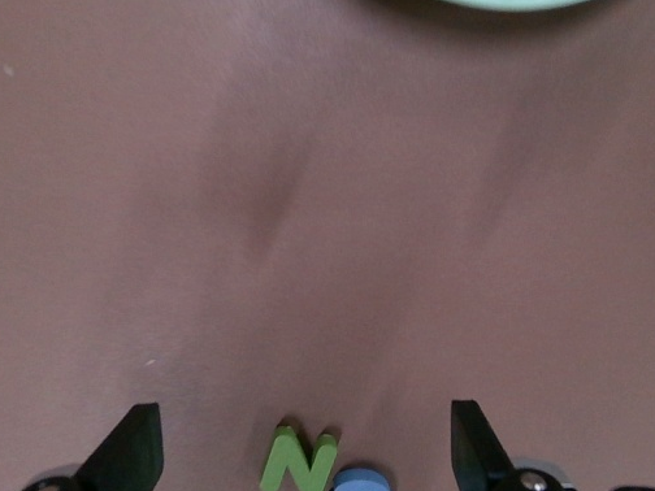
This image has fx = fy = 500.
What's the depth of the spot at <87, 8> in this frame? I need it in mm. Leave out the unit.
188
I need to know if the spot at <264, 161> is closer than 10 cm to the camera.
No
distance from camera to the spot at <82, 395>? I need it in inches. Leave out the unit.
8.9
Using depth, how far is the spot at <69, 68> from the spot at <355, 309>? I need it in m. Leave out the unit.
0.151
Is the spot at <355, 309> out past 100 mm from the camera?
Yes
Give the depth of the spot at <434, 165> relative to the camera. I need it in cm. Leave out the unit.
21.0
